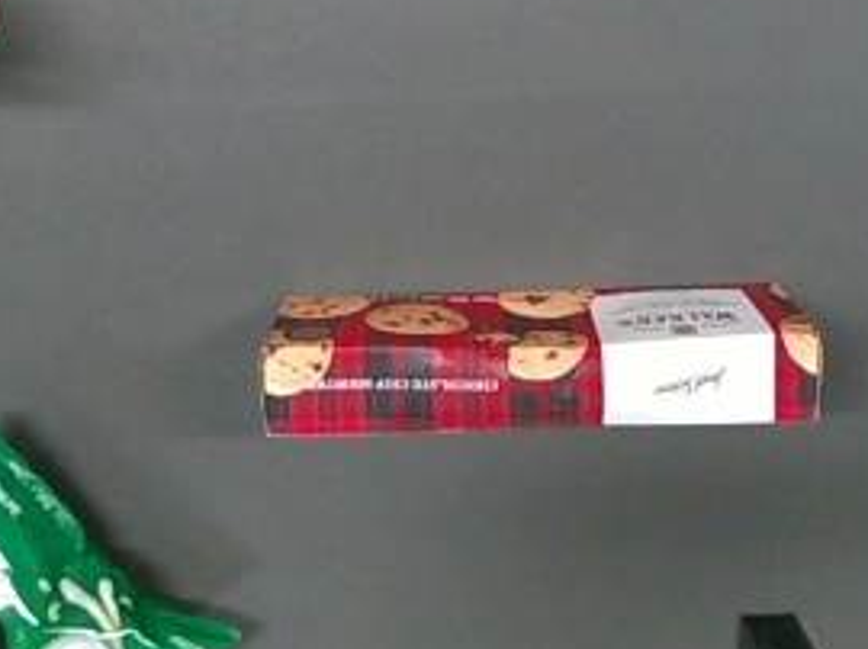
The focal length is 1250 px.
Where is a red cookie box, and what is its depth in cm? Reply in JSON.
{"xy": [358, 380], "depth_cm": 52.2}
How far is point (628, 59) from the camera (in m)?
0.596
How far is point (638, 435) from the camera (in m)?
0.629
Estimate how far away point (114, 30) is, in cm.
59.3
